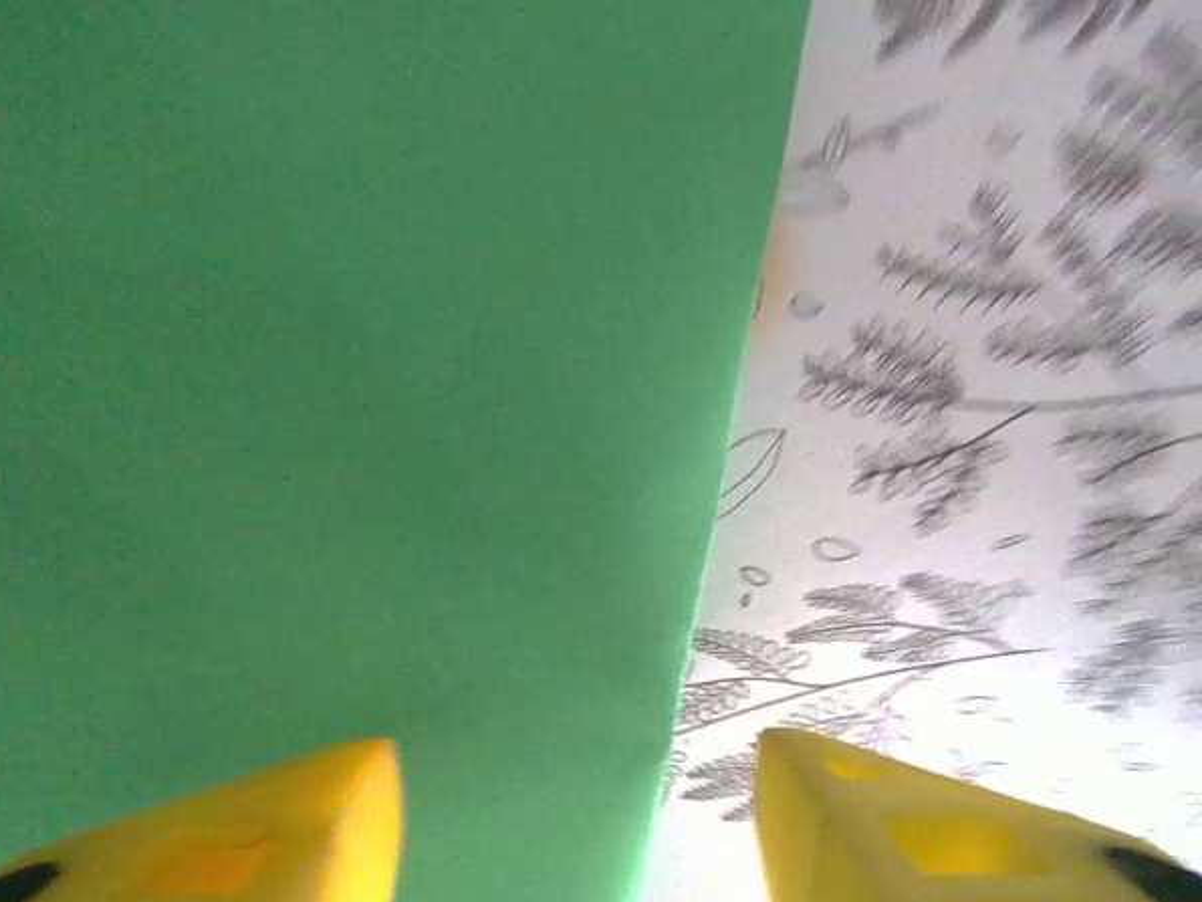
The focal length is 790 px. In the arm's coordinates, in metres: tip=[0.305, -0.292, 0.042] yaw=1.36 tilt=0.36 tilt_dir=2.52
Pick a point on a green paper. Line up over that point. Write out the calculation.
Green paper: pixel (355, 404)
Where the gripper would land: (552, 695)
Gap right in the picture ≈ -0.026 m
Gap up in the picture ≈ 0.044 m
Picture right, in the arm's axes = (cos(yaw), sin(yaw)) = (cos(1.36), sin(1.36)) = (0.209, 0.978)
Picture up, in the arm's axes = (-sin(yaw), cos(yaw)) = (-0.978, 0.209)
Move = gap right × picture right + gap up × picture up = -0.026 × (0.209, 0.978) + 0.044 × (-0.978, 0.209) = (-0.048, -0.016) m
Target = tip + move = (0.305, -0.292) + (-0.048, -0.016) = (0.257, -0.308) m
Distance to move = √((-0.048)² + (-0.016)²) = 0.051 m
Lined up before moving (within 0.02 m)? 0.051 ≥ 0.02, so no
